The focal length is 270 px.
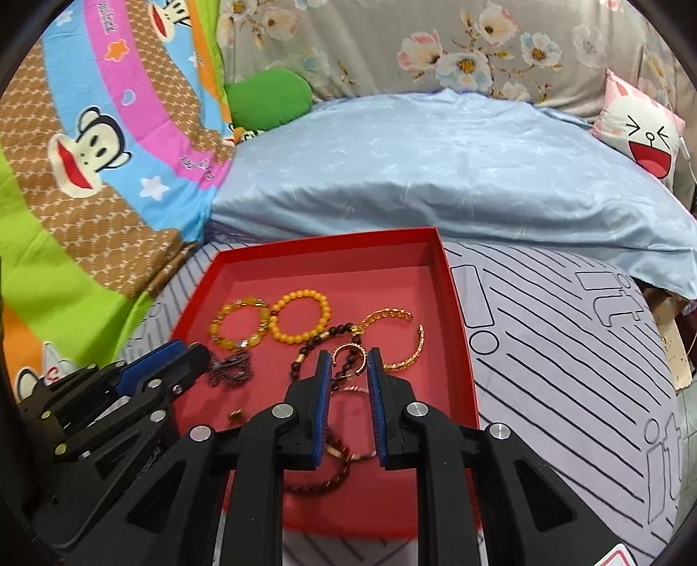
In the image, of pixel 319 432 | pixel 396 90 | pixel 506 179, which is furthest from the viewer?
pixel 396 90

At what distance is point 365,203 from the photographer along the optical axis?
1.217ft

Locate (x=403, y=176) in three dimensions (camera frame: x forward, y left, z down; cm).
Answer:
(35.2, -7.6, -16.5)

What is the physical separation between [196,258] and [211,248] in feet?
0.102

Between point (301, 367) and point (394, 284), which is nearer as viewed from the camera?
point (301, 367)

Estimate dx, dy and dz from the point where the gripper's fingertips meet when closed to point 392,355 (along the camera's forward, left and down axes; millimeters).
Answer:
(81, -33, 13)

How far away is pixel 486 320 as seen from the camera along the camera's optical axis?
0.213 meters

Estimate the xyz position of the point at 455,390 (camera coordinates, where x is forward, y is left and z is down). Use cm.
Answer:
(16.9, -7.3, 6.8)

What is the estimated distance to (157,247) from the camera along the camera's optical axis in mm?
348

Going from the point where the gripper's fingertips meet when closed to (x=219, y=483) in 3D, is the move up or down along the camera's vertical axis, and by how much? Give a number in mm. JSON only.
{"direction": "down", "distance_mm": 21}

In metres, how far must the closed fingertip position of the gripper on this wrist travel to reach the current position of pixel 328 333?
0.102

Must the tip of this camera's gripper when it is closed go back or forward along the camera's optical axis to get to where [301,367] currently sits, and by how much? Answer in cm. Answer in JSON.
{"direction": "forward", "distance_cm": 8.8}

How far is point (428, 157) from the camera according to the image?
1.287 ft

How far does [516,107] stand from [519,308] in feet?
2.973

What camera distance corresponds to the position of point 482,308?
223 mm

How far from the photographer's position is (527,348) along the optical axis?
0.186m

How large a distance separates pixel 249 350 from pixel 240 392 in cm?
4.3

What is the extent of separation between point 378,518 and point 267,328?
0.191 m

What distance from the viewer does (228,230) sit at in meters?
0.459

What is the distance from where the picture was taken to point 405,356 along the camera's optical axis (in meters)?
0.206

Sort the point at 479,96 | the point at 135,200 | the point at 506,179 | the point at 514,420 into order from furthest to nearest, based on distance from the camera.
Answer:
the point at 479,96 → the point at 135,200 → the point at 506,179 → the point at 514,420

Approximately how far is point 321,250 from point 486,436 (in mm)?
232

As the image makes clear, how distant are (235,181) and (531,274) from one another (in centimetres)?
51.1

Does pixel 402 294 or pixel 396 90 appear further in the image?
pixel 396 90

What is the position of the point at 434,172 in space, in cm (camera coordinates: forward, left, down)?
(35.3, -12.4, -17.6)

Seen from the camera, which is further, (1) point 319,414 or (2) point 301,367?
(2) point 301,367

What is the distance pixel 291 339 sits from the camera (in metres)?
0.234
